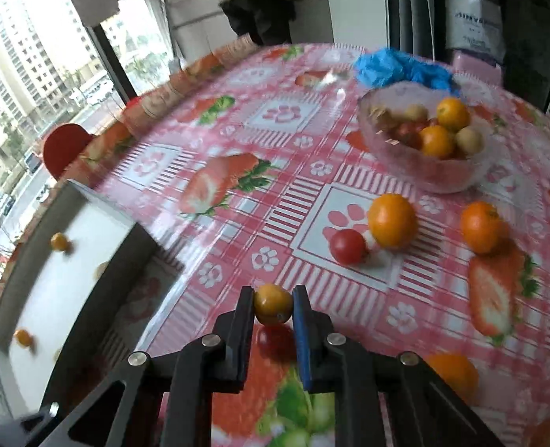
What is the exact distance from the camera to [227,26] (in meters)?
1.121

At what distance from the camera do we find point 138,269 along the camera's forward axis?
0.178m

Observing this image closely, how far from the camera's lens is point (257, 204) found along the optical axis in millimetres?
197

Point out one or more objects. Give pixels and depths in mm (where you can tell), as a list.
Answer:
- small yellow-orange fruit (273, 304): 110 mm
- clear bowl (424, 168)
- tray (120, 263): 158 mm
- red tomato (348, 246): 142 mm

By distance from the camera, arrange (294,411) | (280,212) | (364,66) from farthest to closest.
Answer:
(364,66), (280,212), (294,411)

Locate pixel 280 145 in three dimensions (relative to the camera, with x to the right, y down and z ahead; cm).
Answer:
(0.6, -7.9, 23.6)

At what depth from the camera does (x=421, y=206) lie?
0.166 metres

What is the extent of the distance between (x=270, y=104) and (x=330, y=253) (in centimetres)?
22.5

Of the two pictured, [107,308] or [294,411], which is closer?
[294,411]

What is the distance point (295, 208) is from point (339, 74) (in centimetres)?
27.7

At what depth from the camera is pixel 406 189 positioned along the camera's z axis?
177 mm

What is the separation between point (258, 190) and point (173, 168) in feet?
0.387

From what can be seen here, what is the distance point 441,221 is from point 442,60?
3.727 feet

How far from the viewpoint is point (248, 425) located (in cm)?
10.5

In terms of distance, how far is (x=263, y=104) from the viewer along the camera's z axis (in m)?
0.297

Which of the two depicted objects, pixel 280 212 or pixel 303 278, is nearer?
pixel 303 278

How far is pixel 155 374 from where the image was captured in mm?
58

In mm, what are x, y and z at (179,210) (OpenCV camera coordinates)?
(-88, -13, 213)
